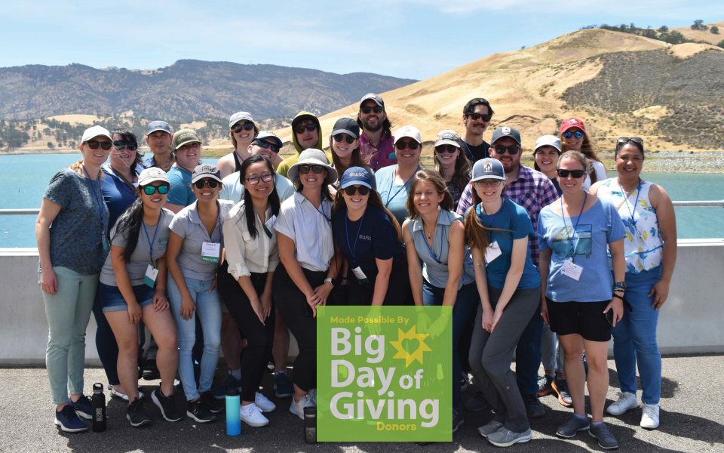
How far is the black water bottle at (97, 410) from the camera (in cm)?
371.3
